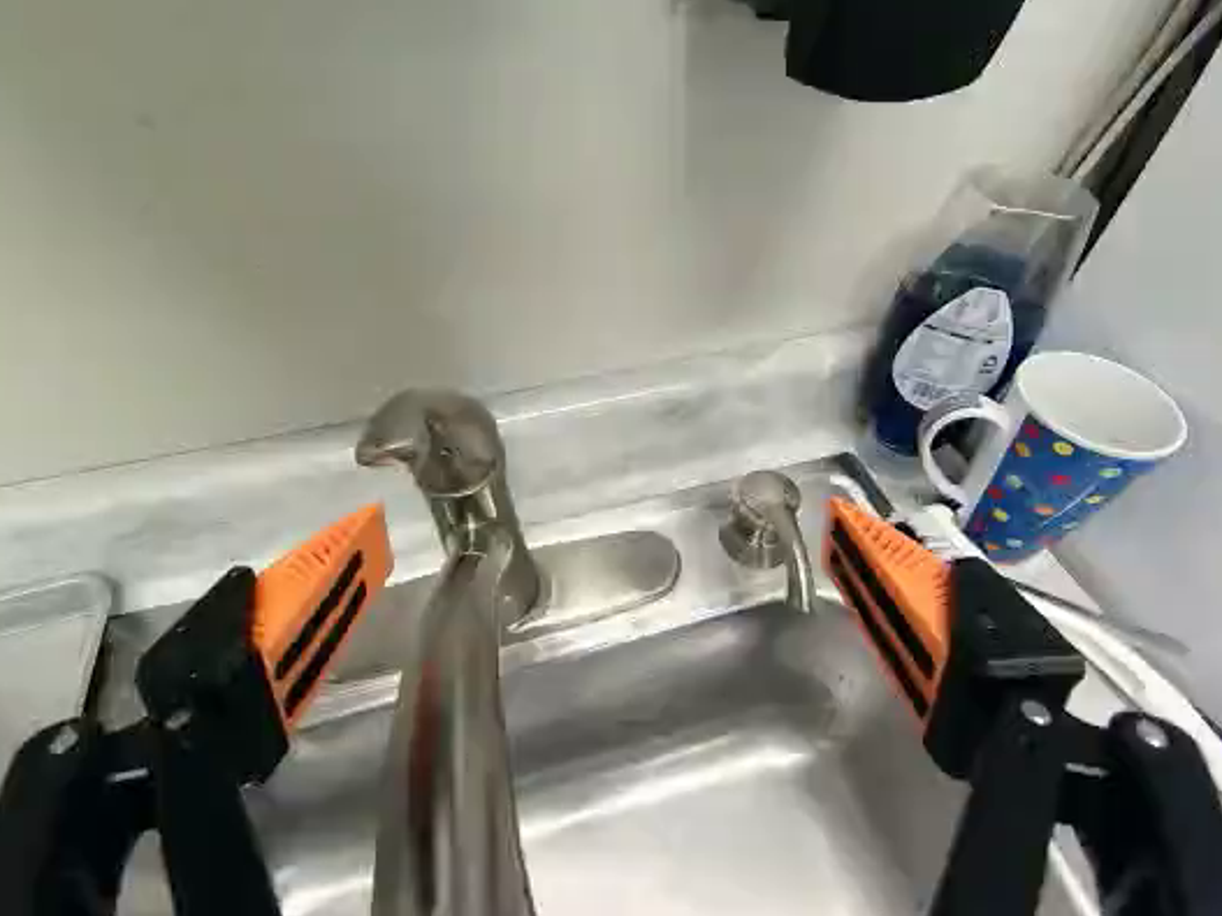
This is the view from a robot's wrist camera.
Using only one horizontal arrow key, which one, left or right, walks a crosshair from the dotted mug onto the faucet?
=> Left
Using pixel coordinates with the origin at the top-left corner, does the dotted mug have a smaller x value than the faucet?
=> No
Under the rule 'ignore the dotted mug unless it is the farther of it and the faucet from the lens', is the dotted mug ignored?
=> No
